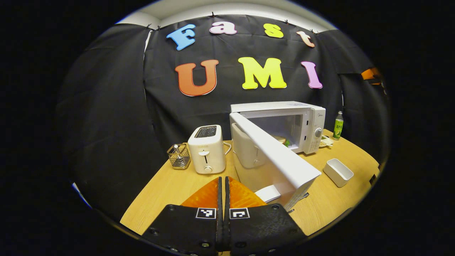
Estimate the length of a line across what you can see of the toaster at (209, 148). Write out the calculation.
Real size ≈ 11.4 cm
Endpoints: (189, 152), (222, 147)
Size in the image = √((222 - 189)² + (152 - 147)²) = 33 px
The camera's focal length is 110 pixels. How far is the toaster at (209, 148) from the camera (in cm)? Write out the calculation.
Distance = focal length · real size / size in the image = 110 · 11.4 / 33 = 38.0 cm
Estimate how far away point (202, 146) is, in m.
0.351
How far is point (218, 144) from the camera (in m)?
0.368
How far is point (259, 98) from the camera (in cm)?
72.6
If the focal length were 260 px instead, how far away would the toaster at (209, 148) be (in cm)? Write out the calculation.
Distance = focal length · real size / size in the image = 260 · 11.4 / 33 = 89.8 cm
